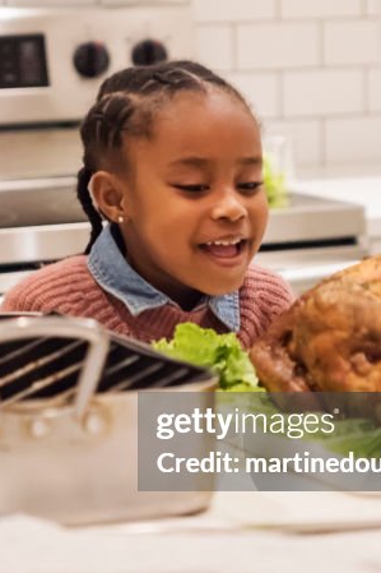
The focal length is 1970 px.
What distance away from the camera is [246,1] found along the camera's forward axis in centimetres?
403

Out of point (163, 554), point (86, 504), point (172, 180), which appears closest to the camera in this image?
point (163, 554)

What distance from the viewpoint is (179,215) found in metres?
2.26

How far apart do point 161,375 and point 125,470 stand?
0.36 ft

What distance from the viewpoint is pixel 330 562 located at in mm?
1258

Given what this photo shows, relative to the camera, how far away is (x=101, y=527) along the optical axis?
1550 millimetres

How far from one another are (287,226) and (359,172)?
2.54 feet

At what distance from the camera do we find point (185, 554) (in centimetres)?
129

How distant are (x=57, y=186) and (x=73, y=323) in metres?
2.27

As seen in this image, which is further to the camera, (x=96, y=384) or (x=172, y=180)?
(x=172, y=180)

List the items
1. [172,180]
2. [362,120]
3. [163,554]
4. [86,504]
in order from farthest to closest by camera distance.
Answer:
[362,120], [172,180], [86,504], [163,554]

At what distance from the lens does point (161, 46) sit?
12.7 ft

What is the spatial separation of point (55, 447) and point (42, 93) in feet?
7.70

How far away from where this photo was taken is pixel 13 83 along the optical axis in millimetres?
3778

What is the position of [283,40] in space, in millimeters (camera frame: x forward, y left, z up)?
(4065, -193, 510)

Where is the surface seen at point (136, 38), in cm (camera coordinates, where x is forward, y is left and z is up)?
(385, 11, 49)

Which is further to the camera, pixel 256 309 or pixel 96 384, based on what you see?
pixel 256 309

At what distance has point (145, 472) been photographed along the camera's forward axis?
1550mm

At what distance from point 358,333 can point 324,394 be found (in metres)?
0.06

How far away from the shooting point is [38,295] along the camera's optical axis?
241 centimetres

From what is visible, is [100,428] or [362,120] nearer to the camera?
[100,428]

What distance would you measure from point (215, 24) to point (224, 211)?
1837 millimetres

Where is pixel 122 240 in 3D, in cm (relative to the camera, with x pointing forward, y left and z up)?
(242, 8, 6)
